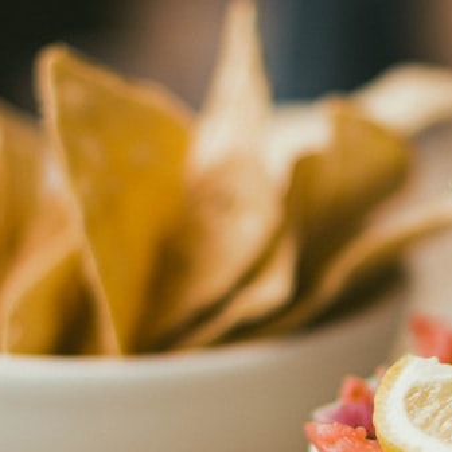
The depth of the surface at (89, 152) is 463 millimetres.
The tortilla chip at (117, 178) is at a depth of 470 millimetres.
Along the camera's viewing axis, the surface at (51, 413) is 463 millimetres out.
The vector from the tortilla chip at (117, 178) to the surface at (133, 339) has a length of 35 millimetres.
The distance between the lens and the surface at (264, 406) is 472 millimetres.
The camera sees the surface at (133, 339) at a depth of 476 millimetres.
Between the surface at (51, 413) and the surface at (264, 406), the distance is 45 millimetres.
